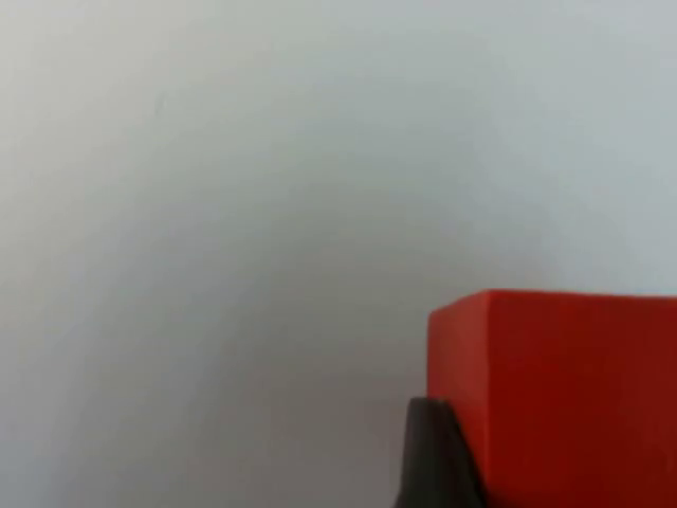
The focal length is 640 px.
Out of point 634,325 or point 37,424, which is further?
point 37,424

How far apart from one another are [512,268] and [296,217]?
65 mm

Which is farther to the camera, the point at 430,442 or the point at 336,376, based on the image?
the point at 336,376

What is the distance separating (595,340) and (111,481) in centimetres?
13.6

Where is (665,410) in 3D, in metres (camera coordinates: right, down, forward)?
(0.046, 0.019, 0.091)

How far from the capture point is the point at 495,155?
192 mm

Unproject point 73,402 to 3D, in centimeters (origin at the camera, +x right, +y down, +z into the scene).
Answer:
(-7.2, 3.5, 17.7)

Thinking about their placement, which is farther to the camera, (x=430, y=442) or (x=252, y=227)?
(x=252, y=227)

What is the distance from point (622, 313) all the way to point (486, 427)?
2.7cm

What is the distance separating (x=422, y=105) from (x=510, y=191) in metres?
0.036

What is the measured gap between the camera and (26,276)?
0.180 metres

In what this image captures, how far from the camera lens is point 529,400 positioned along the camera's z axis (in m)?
0.090

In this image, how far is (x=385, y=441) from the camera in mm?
179

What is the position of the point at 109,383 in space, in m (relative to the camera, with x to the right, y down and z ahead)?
(-0.063, 0.031, 0.178)

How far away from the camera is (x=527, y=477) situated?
87 millimetres

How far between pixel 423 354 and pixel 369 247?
3.4 centimetres

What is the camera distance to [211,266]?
0.184 m

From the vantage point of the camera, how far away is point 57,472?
0.573 feet

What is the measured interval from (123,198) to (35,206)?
0.024m

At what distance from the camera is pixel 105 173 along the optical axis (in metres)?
0.185

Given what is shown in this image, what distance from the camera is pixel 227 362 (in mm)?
181
